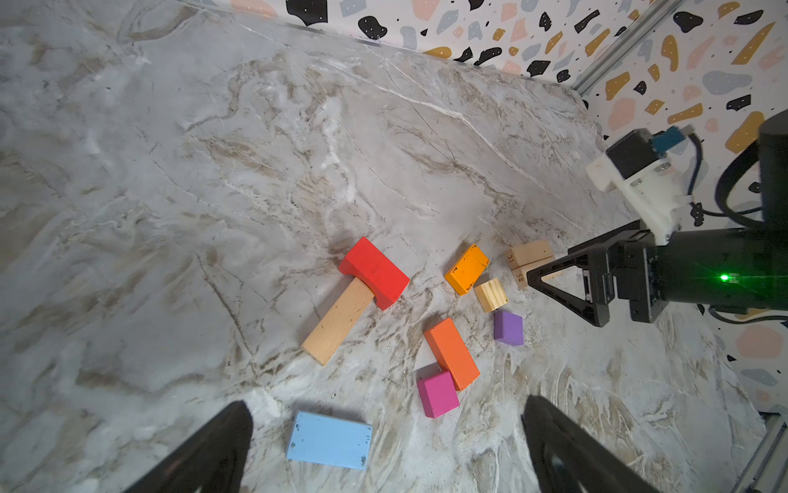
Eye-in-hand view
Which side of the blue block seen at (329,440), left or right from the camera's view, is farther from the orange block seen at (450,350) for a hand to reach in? left
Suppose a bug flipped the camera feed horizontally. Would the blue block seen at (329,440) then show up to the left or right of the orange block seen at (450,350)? right
